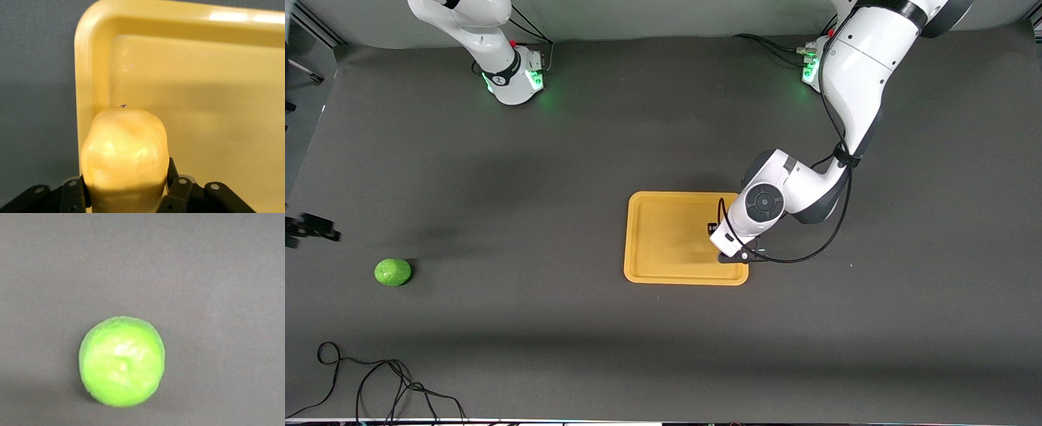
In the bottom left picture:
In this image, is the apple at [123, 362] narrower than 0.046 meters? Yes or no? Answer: no
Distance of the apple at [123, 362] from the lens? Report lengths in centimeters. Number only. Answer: 32.4
